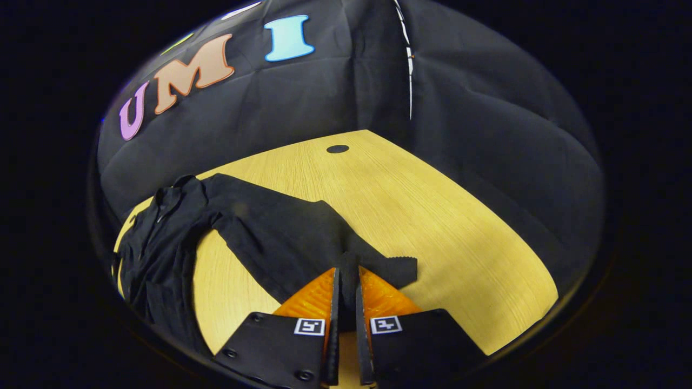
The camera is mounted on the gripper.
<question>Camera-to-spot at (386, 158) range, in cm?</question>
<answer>~31.3 cm</answer>
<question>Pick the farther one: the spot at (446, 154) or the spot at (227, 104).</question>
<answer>The spot at (446, 154)</answer>
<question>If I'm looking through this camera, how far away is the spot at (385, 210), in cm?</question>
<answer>~20.8 cm</answer>
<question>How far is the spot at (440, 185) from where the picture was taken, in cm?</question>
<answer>~23.3 cm</answer>
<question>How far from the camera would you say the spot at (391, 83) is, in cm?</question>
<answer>~46.4 cm</answer>
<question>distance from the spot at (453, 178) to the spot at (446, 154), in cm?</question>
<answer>~12.5 cm</answer>
